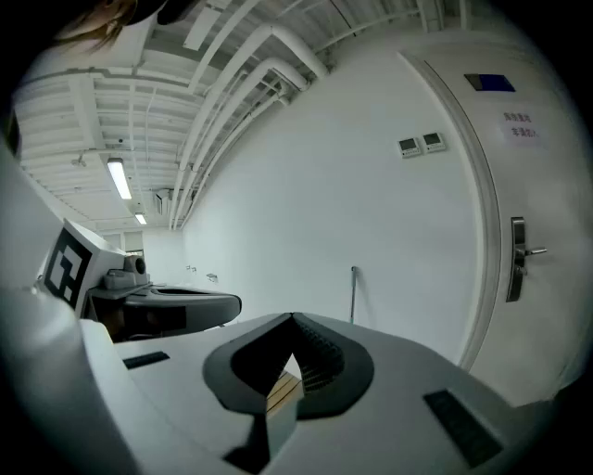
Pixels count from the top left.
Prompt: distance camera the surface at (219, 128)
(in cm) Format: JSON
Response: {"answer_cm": 100.1}

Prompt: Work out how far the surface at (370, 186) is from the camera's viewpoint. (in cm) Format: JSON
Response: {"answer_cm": 61.9}

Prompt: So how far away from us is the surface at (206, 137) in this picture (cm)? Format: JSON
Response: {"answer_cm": 110.3}

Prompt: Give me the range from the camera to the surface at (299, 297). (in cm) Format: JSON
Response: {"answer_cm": 94.6}

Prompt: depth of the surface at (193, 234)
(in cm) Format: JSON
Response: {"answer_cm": 279.0}

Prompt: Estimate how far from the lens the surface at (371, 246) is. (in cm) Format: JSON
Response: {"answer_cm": 63.9}

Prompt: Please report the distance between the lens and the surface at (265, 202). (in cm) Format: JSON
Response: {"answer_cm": 110.6}

